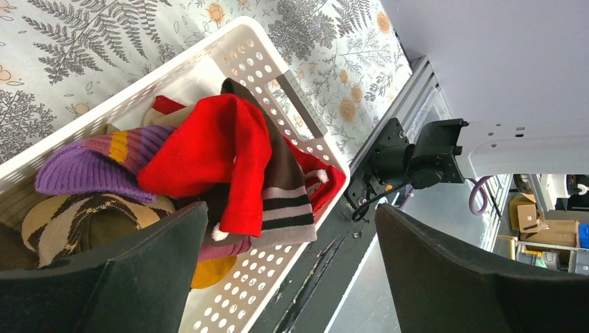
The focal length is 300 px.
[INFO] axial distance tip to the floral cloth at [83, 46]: 0.170 m
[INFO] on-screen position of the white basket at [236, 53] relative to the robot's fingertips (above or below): above
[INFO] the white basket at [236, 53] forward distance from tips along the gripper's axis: 0.209 m
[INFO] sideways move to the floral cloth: left 0.187 m
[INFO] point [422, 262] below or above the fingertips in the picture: below
